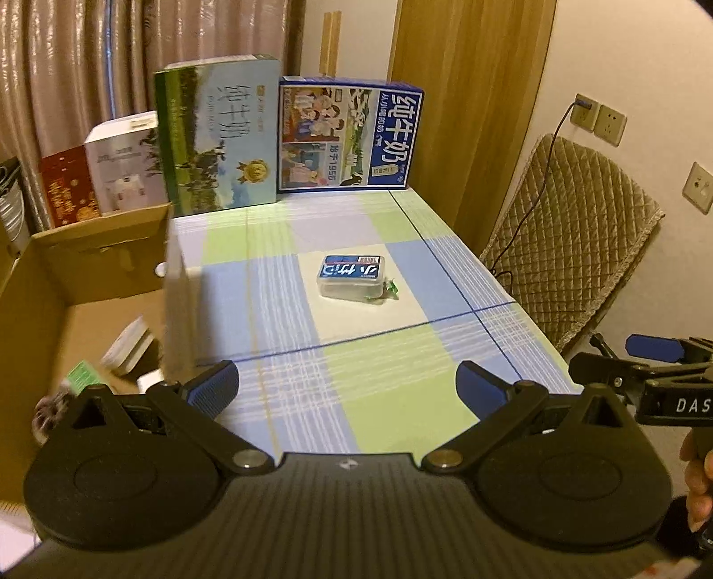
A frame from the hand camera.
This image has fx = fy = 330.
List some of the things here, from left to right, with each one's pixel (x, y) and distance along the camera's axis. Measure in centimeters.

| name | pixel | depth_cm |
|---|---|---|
| small white box | [123, 155] | 42.6 |
| green and blue milk carton | [218, 117] | 45.7 |
| small clear plastic box | [355, 278] | 41.8 |
| white wall socket | [586, 119] | 64.0 |
| quilted beige cushion | [591, 222] | 65.9 |
| white wall socket | [610, 125] | 57.8 |

